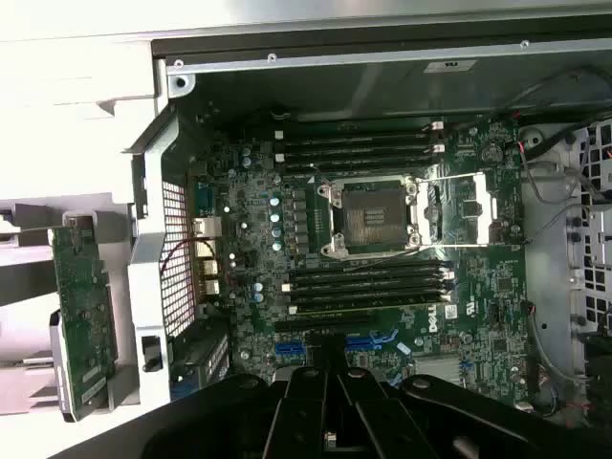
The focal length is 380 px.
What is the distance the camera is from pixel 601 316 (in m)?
0.34

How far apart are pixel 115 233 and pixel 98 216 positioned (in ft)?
0.10

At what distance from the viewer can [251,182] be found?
1.142ft

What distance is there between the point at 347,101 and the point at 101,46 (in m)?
0.18

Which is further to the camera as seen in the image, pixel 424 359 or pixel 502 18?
pixel 424 359

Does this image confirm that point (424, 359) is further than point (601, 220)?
Yes

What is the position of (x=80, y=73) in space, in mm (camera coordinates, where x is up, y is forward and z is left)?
(156, 360, 217)

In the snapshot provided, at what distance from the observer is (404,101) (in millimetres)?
314

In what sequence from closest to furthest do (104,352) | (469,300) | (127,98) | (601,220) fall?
(127,98)
(601,220)
(104,352)
(469,300)

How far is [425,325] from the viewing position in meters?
0.35

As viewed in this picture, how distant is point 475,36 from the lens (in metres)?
0.20

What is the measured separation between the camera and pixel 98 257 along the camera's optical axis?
1.095 feet

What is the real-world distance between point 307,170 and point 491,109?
180 millimetres

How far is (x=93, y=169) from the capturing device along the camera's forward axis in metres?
0.36

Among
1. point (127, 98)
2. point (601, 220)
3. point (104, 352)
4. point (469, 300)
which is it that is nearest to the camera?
point (127, 98)

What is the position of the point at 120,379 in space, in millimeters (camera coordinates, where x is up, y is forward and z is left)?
(-133, 343, 170)

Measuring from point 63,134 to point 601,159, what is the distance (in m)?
0.50

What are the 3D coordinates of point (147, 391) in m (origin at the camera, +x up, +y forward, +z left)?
(-0.085, 0.202, 0.085)

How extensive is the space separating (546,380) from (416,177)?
23.2 centimetres

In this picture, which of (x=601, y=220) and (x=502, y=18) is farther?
(x=601, y=220)

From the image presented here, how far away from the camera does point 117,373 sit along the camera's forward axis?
0.35 meters

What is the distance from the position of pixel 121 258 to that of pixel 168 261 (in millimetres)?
143

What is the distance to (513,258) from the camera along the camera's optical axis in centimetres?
35.5
